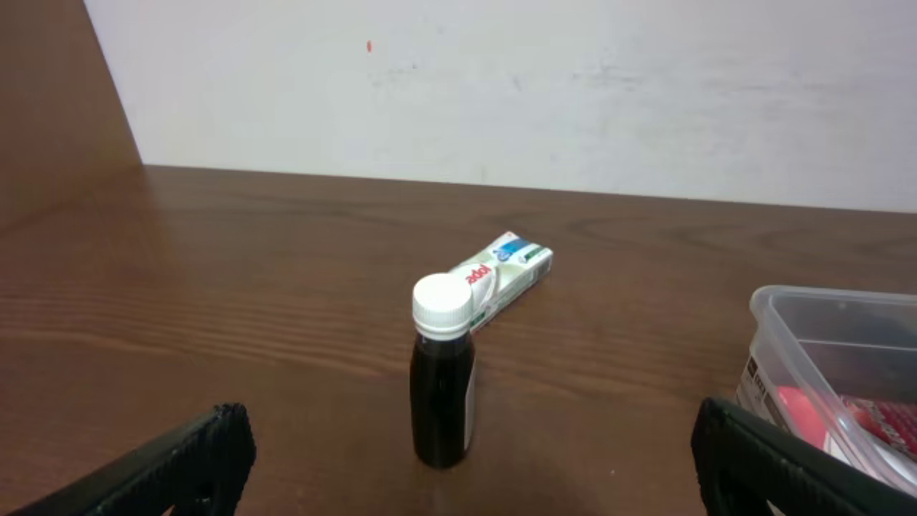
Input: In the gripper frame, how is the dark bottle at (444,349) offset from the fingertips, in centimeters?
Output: left: 0.8 cm; down: 7.1 cm; forward: 11.9 cm
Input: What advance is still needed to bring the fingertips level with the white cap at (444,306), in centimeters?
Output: 12.2 cm
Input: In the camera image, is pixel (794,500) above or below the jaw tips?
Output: below
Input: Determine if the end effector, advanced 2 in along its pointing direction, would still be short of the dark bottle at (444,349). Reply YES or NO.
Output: YES
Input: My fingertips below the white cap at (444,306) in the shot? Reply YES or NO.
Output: YES
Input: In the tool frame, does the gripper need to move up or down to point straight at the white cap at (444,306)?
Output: down
